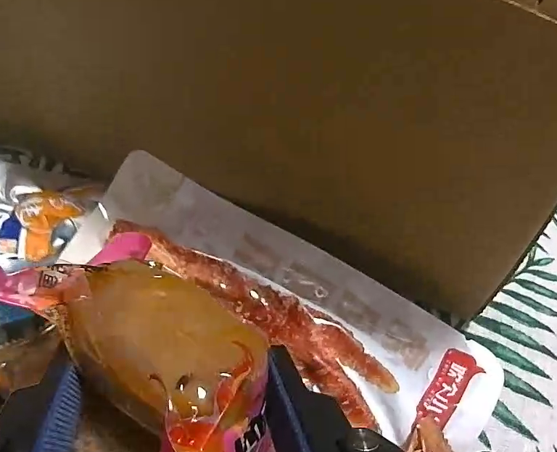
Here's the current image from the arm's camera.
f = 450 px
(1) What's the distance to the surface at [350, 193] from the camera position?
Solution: roughly 15.2 centimeters
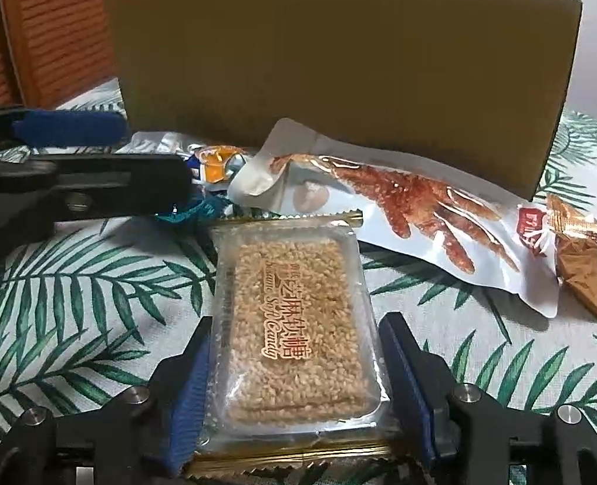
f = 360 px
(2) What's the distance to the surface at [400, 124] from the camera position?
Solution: roughly 18.5 centimeters
